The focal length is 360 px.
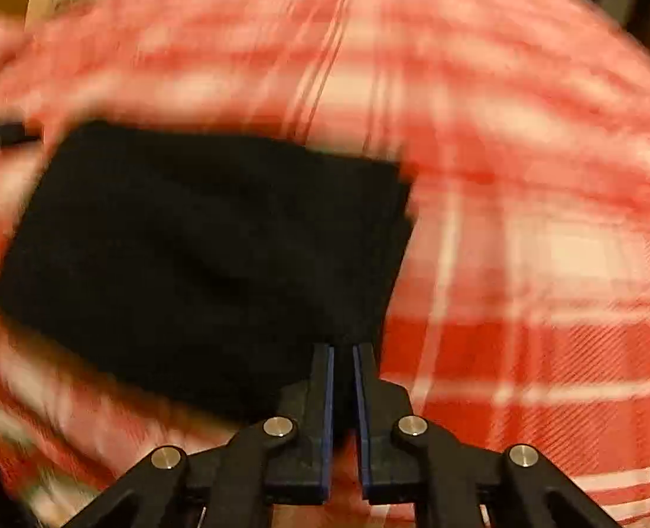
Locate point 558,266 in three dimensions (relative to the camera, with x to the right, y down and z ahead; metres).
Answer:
(0.127, 0.002, 0.169)

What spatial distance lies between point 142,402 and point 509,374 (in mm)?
187

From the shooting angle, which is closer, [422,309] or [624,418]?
[624,418]

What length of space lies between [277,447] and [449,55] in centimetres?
44.0

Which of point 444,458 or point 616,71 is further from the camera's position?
point 616,71

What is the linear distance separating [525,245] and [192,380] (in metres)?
0.185

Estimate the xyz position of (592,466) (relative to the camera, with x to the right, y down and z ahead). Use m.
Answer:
(0.105, 0.081, 0.098)

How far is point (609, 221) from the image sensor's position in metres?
0.184

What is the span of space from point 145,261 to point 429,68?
340mm

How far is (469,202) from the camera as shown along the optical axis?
21.1 centimetres

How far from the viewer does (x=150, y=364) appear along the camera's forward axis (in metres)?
0.150

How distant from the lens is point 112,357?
0.490ft

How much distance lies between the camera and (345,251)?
167 mm

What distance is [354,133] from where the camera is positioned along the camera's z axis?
26.6 centimetres

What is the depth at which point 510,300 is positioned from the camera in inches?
6.38

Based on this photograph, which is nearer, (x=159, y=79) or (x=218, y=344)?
(x=218, y=344)

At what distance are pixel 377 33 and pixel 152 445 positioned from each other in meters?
0.495

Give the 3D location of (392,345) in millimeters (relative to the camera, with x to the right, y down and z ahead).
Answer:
(31, 38, 165)

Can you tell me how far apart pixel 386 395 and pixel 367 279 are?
0.263ft

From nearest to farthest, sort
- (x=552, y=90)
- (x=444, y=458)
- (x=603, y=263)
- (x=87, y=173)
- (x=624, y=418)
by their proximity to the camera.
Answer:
(x=444, y=458) → (x=624, y=418) → (x=603, y=263) → (x=87, y=173) → (x=552, y=90)

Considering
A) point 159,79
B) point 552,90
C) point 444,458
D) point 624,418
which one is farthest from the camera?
point 159,79

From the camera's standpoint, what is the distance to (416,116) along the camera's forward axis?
0.915 feet

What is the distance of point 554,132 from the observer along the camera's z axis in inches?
10.60
